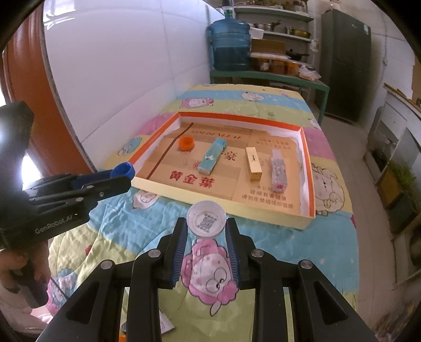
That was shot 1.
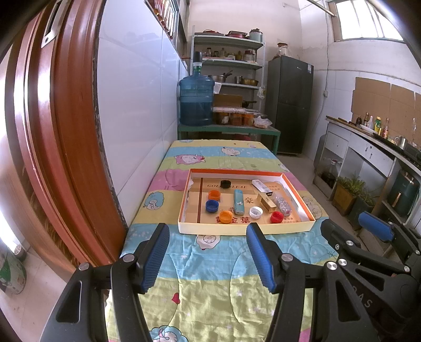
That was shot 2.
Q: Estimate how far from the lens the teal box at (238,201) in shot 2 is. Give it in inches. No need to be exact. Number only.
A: 15
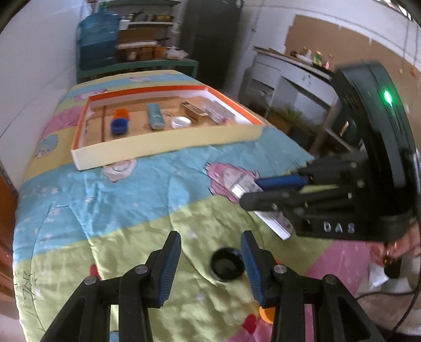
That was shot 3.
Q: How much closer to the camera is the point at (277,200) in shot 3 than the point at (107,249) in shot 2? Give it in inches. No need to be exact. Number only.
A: 4
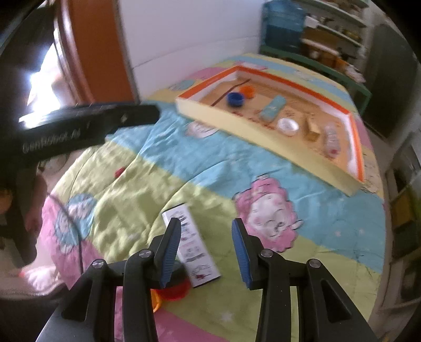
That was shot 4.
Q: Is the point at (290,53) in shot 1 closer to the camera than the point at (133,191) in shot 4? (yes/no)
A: no
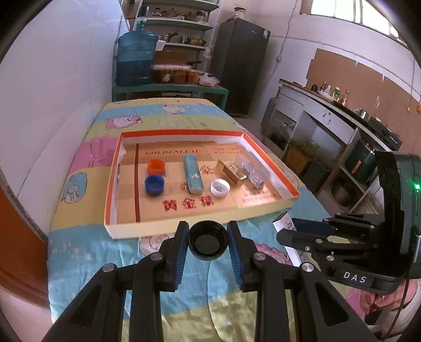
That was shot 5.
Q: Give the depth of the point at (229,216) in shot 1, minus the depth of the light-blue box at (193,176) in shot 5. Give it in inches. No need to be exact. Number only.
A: -2
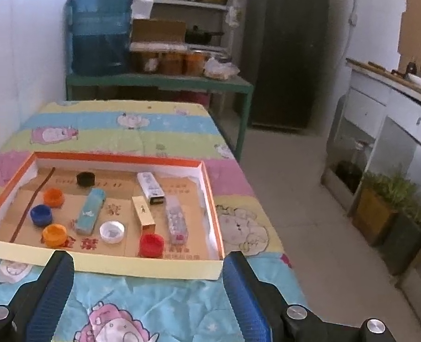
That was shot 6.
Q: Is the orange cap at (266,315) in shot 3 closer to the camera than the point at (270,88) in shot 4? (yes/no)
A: yes
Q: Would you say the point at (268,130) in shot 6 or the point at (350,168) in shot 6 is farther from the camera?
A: point at (268,130) in shot 6
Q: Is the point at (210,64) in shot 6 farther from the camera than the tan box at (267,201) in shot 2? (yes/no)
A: yes
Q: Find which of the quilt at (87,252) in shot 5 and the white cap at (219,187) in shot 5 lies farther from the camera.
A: white cap
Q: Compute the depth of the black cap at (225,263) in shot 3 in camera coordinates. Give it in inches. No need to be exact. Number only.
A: 5
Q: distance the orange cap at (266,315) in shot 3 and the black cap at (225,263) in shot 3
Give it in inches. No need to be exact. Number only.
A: 2
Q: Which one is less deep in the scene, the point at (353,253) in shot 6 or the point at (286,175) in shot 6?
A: point at (353,253) in shot 6
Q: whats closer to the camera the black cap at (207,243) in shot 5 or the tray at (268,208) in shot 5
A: black cap
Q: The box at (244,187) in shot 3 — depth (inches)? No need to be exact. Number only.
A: 7
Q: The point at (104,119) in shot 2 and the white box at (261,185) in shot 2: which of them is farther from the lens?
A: white box at (261,185) in shot 2
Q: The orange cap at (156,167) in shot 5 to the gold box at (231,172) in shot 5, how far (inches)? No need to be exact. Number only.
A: 5
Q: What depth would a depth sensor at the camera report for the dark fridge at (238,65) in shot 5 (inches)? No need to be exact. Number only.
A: 66
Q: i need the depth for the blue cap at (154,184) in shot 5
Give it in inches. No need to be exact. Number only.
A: 9
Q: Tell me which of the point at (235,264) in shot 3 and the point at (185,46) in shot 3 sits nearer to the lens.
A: point at (235,264) in shot 3
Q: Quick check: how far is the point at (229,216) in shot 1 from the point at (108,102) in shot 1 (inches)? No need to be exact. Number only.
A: 14
